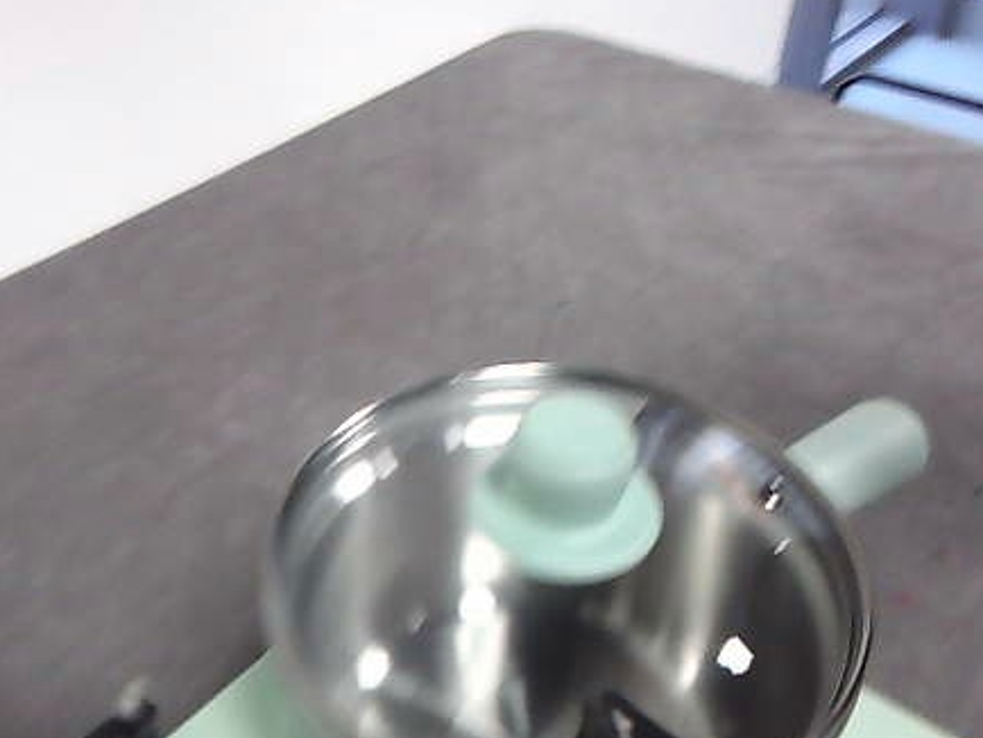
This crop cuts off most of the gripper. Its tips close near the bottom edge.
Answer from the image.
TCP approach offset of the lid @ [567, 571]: 12.4 cm
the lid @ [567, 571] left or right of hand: right
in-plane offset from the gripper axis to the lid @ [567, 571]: 4.6 cm to the right, then 3.8 cm down
